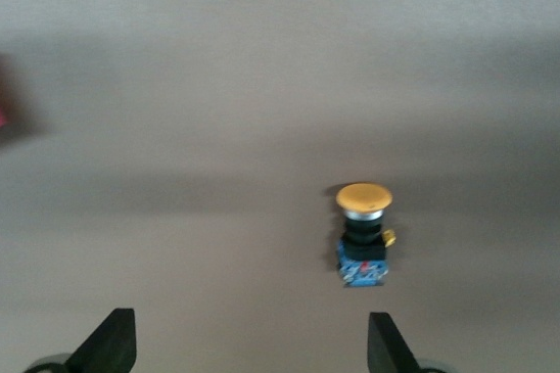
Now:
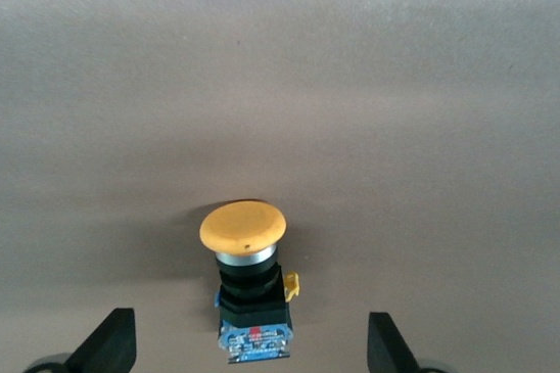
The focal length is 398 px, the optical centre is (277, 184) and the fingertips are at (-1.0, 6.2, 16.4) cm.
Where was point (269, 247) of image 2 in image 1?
[379, 211]
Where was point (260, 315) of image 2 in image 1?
[369, 254]
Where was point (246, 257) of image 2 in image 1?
[364, 215]
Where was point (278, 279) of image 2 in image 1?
[380, 233]
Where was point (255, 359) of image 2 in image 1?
[361, 285]
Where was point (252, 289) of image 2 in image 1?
[366, 236]
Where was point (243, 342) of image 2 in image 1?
[356, 272]
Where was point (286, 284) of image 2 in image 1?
[384, 237]
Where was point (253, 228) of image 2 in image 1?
[370, 199]
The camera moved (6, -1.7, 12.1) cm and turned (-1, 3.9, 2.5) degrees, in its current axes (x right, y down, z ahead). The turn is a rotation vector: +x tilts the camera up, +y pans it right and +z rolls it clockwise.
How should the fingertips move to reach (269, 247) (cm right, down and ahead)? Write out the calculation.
In image 1: (379, 211)
Lens distortion: small
Without the rotation = (379, 211) rotated by (1, -3.9, -2.5) degrees = (351, 200)
Shift in x = 351 - 269 = 82 px
Pixels from centre = 351 - 277 = 74 px
Depth = (focal length * move right - pixels from centre * move ahead) / shift = (398 * 6 - 74 * 12.1) / 82 = (2388 - 895.4) / 82 = 1492.6 / 82 = 18.2 cm
Right of the camera = (x - centre x) * depth / focal length = (269 - 277) * 18.2 / 398 = -0.4 cm
Down from the camera = (y - centre y) * depth / focal length = (247 - 184) * 18.2 / 398 = 2.9 cm
Offset = (right, down, depth) - fingertips = (-0.4, 2.9, 18.2) - (-1.0, 6.2, 16.4) = (0.6, -3.3, 1.8) cm
Between the fingers? no
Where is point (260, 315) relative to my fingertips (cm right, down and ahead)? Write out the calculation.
In image 1: (369, 254)
Lens distortion: small
Without the rotation = (369, 254) rotated by (1, -3.9, -2.5) degrees = (343, 243)
Shift in x = 343 - 260 = 83 px
Pixels from centre = 343 - 277 = 66 px
Depth = (focal length * move right - pixels from centre * move ahead) / shift = (398 * 6 - 66 * 12.1) / 83 = (2388 - 798.6) / 83 = 1589.4 / 83 = 19.1 cm
Right of the camera = (x - centre x) * depth / focal length = (260 - 277) * 19.1 / 398 = -0.8 cm
Down from the camera = (y - centre y) * depth / focal length = (315 - 184) * 19.1 / 398 = 6.3 cm
Offset = (right, down, depth) - fingertips = (-0.8, 6.3, 19.1) - (-1.0, 6.2, 16.4) = (0.2, 0.1, 2.7) cm
Between the fingers? no
